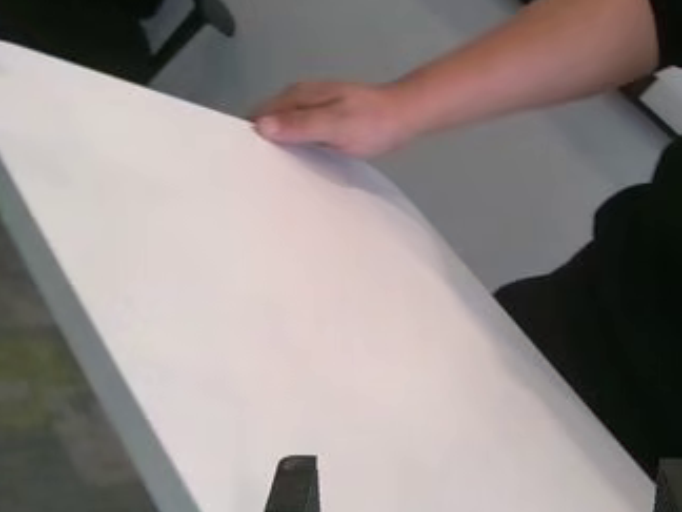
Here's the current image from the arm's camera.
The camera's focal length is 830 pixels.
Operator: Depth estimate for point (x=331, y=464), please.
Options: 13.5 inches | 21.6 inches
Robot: 13.5 inches
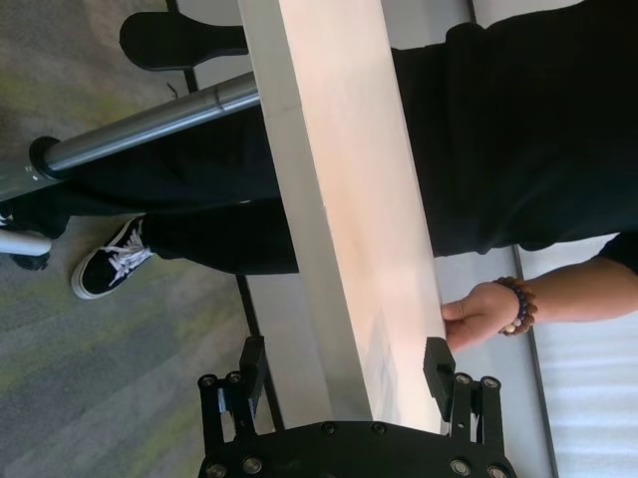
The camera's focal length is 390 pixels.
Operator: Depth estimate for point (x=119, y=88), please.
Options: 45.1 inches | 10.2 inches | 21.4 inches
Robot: 45.1 inches
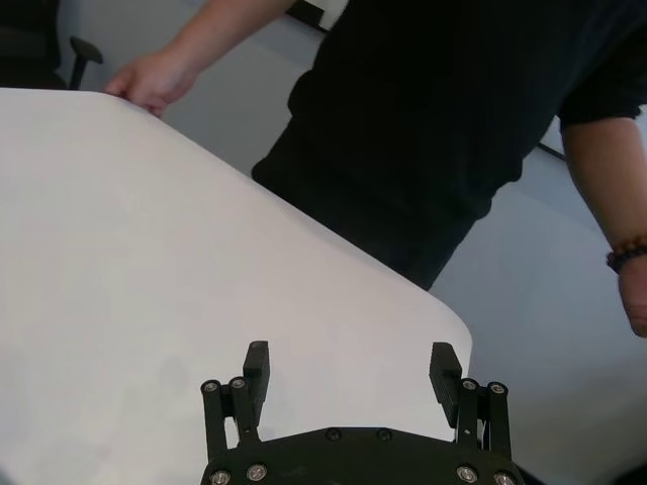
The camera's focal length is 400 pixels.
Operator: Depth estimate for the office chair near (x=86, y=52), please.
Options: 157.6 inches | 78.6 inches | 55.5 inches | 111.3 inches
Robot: 55.5 inches
